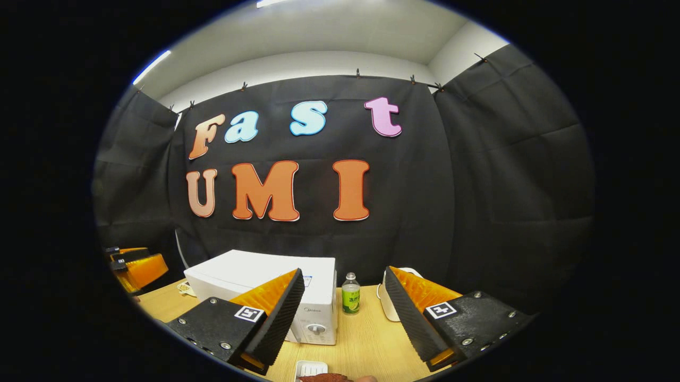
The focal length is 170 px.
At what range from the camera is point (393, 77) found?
2.719 feet

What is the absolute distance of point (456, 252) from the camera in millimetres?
682

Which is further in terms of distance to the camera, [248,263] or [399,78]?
[399,78]

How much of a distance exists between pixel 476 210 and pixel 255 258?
93.8cm

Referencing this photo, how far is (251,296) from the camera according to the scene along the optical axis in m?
0.084

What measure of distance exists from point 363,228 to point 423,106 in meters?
0.857

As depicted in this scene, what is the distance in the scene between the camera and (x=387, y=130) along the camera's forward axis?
754 millimetres

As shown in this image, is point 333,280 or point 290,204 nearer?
point 333,280

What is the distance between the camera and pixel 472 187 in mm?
646

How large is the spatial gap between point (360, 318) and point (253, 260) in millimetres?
419

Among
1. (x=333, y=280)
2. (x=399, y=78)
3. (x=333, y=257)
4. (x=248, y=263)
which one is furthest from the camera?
(x=399, y=78)

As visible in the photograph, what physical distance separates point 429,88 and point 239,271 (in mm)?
1459

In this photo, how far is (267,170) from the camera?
72.8 centimetres

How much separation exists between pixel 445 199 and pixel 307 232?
2.254 ft

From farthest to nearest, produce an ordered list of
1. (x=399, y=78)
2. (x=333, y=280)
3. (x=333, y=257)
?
1. (x=399, y=78)
2. (x=333, y=257)
3. (x=333, y=280)

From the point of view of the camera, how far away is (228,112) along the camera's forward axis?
743 mm

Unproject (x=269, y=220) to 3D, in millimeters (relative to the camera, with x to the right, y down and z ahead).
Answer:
(-325, 132, 714)

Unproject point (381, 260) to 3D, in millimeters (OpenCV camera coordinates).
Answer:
(185, 344, 713)

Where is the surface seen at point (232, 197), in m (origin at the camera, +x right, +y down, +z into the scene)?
(-0.539, 0.016, 0.718)

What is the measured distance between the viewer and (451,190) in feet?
2.428

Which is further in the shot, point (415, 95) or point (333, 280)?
point (415, 95)

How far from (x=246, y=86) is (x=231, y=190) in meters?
0.814

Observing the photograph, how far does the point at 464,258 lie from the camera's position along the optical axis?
624 millimetres
